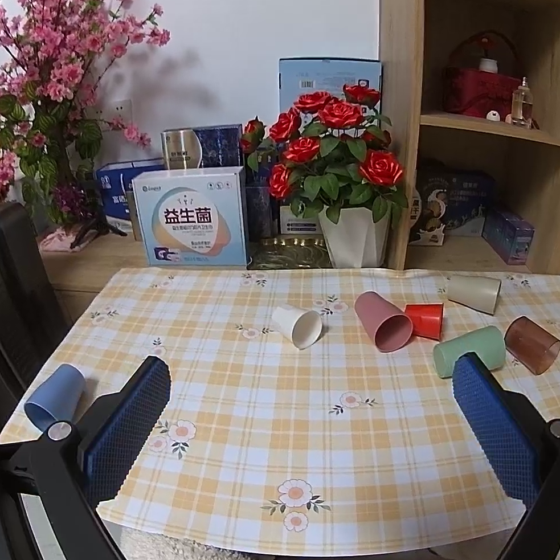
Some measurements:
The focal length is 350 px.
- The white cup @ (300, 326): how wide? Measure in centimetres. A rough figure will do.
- My estimate is 6 centimetres.
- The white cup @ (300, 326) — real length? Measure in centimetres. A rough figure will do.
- It comes to about 8 centimetres.
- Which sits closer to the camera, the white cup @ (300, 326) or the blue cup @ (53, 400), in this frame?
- Going with the blue cup.
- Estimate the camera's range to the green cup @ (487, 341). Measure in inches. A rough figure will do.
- The depth is 19 inches.
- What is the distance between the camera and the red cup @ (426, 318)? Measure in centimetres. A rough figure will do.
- Looks like 55 centimetres.
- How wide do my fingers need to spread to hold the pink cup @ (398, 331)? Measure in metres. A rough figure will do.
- 0.06 metres wide.
